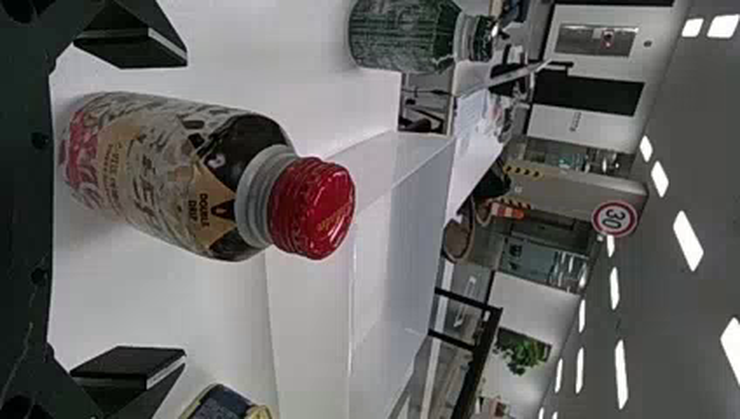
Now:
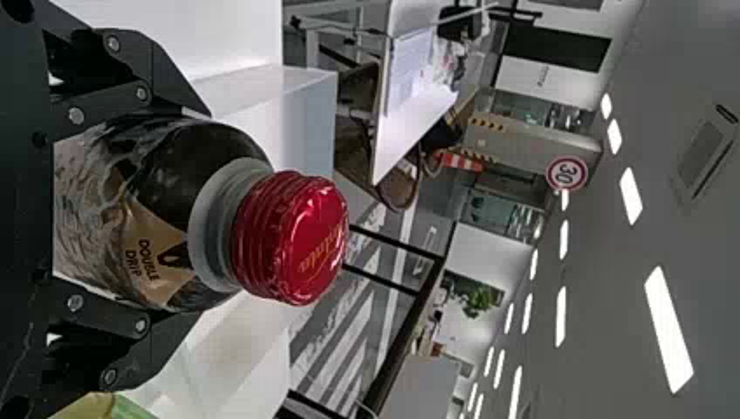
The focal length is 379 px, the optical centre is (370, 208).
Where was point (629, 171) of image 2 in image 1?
[682, 215]
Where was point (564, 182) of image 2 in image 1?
[612, 227]
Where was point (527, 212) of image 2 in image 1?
[569, 259]
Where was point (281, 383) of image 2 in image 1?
out of view
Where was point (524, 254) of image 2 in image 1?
[570, 304]
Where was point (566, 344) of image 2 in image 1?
[629, 405]
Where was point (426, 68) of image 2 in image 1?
[480, 122]
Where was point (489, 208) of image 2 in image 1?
[528, 256]
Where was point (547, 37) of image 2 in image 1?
[577, 85]
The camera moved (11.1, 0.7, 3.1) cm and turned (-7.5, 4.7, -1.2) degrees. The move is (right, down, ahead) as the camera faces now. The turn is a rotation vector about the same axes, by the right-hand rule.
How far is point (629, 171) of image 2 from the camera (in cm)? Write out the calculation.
Match in image 1: (682, 215)
Lens distortion: small
With the camera's turn undone = (682, 215) rotated by (7.5, -4.7, 1.2) degrees = (635, 172)
Disparity in x = 635 - 629 = 6 px, too small to triangulate
Estimated depth: about 548.8 cm
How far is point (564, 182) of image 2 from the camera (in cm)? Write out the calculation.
Match in image 1: (612, 227)
Lens distortion: small
With the camera's turn undone = (612, 227) rotated by (7.5, -4.7, 1.2) degrees = (571, 182)
Disparity in x = 571 - 564 = 7 px, too small to triangulate
Estimated depth: about 484.6 cm
